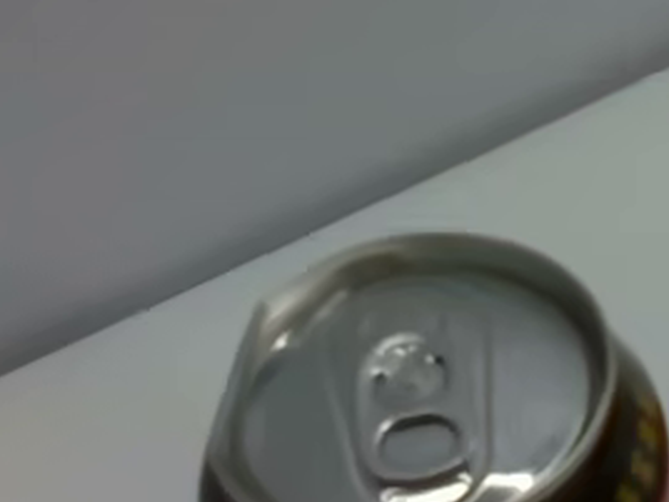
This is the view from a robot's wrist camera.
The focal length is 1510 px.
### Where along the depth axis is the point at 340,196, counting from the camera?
roughly 48.3 cm

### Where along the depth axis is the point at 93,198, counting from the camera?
roughly 43.7 cm

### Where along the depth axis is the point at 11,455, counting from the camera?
roughly 40.0 cm

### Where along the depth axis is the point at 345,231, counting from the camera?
roughly 47.3 cm

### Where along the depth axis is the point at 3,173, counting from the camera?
roughly 42.1 cm

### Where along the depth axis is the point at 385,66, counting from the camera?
roughly 46.6 cm

